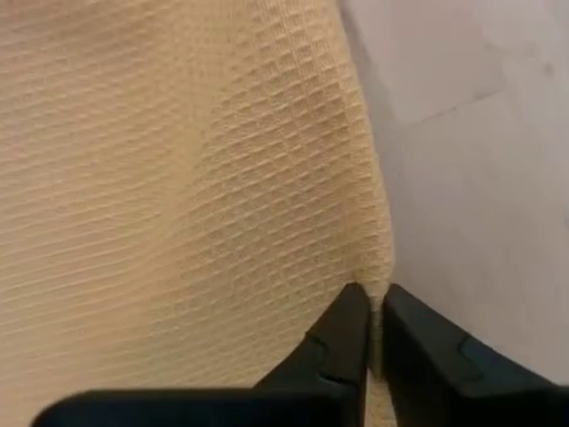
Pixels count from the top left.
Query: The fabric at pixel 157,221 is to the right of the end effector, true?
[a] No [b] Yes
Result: [a]
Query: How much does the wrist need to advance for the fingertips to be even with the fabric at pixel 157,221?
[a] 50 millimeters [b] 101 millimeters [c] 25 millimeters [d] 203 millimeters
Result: [c]
